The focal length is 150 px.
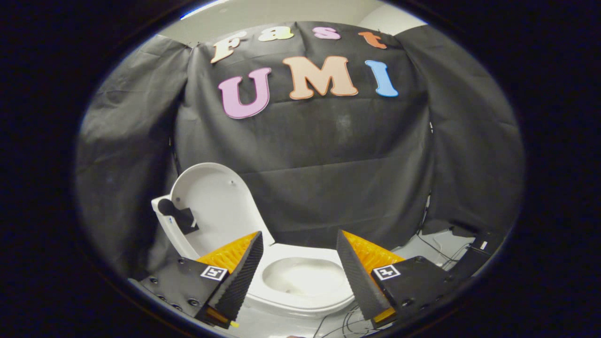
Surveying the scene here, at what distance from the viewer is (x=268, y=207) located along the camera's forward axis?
2.507ft

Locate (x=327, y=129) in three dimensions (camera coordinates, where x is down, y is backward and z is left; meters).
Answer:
(-0.256, -0.712, -0.110)

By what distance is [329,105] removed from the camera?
67.6cm

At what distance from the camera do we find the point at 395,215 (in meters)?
0.753

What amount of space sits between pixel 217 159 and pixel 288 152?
0.382 meters

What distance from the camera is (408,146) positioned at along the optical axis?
768 mm

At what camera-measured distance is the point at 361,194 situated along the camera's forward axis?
772 mm

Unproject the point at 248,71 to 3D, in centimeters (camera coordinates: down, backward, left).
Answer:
(-64.7, -61.1, 30.3)

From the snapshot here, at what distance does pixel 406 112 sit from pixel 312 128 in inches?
24.30

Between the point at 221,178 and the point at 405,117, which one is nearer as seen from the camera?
the point at 221,178

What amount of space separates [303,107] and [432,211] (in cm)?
117.1

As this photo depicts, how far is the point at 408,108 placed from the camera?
71.2 centimetres

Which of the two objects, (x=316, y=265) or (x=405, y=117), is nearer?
(x=316, y=265)

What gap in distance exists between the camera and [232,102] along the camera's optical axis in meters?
0.667

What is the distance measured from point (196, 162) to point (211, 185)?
0.413 meters

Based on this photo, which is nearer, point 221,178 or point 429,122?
point 221,178

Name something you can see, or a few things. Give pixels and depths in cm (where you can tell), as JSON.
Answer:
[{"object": "cistern", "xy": [164, 220]}, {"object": "bowl", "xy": [303, 277], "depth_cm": 43.4}, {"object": "seat", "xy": [300, 300]}, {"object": "dark fixture", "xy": [474, 244]}]

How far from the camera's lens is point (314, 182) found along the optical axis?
759 mm
